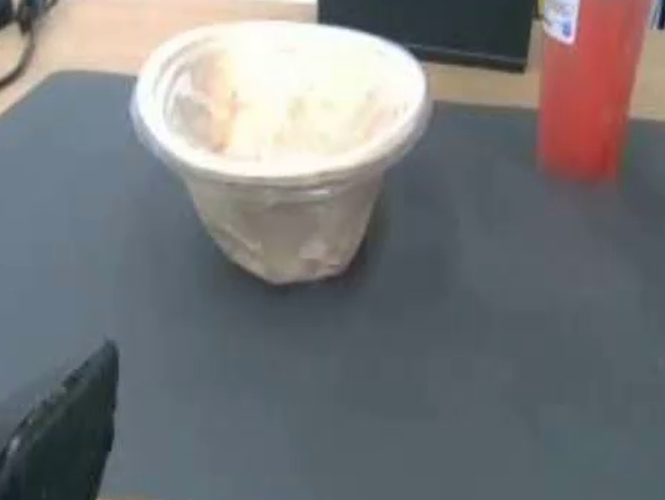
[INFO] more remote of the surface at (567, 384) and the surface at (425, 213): surface at (425, 213)
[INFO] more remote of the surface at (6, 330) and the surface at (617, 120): surface at (617, 120)
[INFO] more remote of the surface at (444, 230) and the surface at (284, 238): surface at (444, 230)
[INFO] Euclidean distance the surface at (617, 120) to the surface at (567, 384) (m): 0.21
